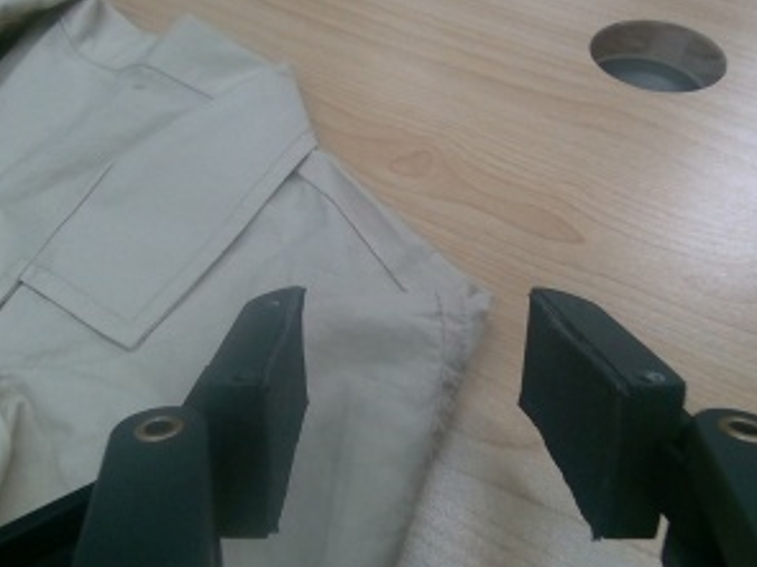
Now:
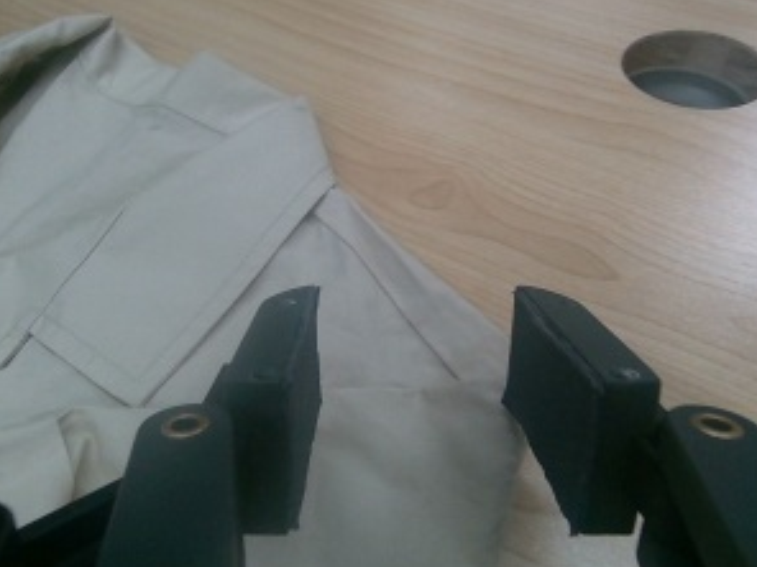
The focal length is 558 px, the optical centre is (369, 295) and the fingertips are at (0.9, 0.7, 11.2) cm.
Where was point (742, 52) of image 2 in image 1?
[700, 43]
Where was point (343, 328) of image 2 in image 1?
[326, 270]
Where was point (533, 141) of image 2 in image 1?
[506, 117]
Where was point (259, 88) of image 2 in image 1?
[242, 53]
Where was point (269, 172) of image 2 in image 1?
[254, 132]
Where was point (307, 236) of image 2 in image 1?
[292, 193]
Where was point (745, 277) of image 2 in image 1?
[697, 242]
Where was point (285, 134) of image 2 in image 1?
[268, 97]
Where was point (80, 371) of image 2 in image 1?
[74, 315]
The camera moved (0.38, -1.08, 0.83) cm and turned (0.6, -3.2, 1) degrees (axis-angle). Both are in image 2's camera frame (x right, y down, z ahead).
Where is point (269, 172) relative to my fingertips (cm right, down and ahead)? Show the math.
Same point in image 1: (254, 132)
Lens distortion: small
Without the rotation = (254, 132) rotated by (-0.6, 3.2, -1) degrees = (284, 142)
Disparity in y = 142 - 172 = -30 px
Pixels from centre = 142 - 295 = -153 px
Depth = (focal length · move down - pixels from centre · move ahead) / disparity = (558 · (-1.08) - (-153) · 0.83) / (-30) = (-602.64 - (-126.99)) / (-30) = -475.65 / (-30) = 15.9 cm
Right of the camera = (x - centre x) · depth / focal length = (269 - 369) · 15.9 / 558 = -2.8 cm
Down from the camera = (y - centre y) · depth / focal length = (172 - 295) · 15.9 / 558 = -3.5 cm
Offset = (right, down, depth) - fingertips = (-2.8, -3.5, 15.9) - (0.9, 0.7, 11.2) = (-3.7, -4.2, 4.7) cm
Between the fingers? no
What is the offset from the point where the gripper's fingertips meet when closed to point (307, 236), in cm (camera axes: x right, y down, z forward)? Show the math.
Same point in image 1: (292, 193)
Lens distortion: small
Without the rotation = (292, 193) rotated by (-0.6, 3.2, -1) degrees = (322, 201)
Disparity in y = 201 - 236 = -35 px
Pixels from centre = 201 - 295 = -94 px
Depth = (focal length · move down - pixels from centre · move ahead) / disparity = (558 · (-1.08) - (-94) · 0.83) / (-35) = (-602.64 - (-78.02)) / (-35) = -524.62 / (-35) = 15.0 cm
Right of the camera = (x - centre x) · depth / focal length = (307 - 369) · 15.0 / 558 = -1.7 cm
Down from the camera = (y - centre y) · depth / focal length = (236 - 295) · 15.0 / 558 = -1.6 cm
Offset = (right, down, depth) - fingertips = (-1.7, -1.6, 15.0) - (0.9, 0.7, 11.2) = (-2.6, -2.3, 3.8) cm
Between the fingers? no
